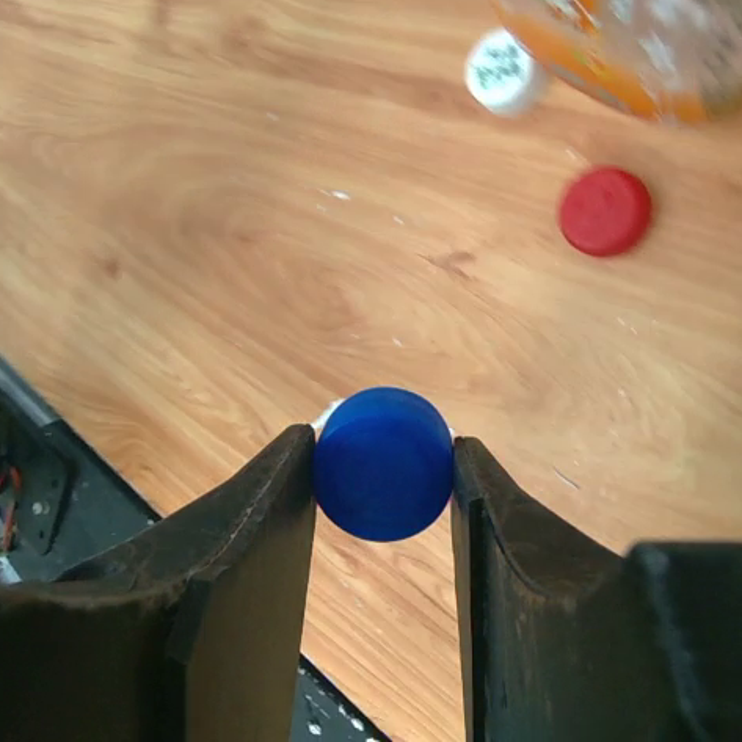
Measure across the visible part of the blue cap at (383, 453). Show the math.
Physical span ≈ 3.2 cm
Endpoints: (383, 386), (383, 541)
Span in the image = 541 - 386 = 155 px
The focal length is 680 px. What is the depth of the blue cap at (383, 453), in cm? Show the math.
Distance = focal length * physical span / span in the image = 680 * 3.2 / 155 = 14.0 cm
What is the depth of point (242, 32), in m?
0.369
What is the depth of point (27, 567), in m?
0.477
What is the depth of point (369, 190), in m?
0.312
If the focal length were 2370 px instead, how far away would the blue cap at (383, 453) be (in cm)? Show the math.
Distance = focal length * physical span / span in the image = 2370 * 3.2 / 155 = 48.9 cm
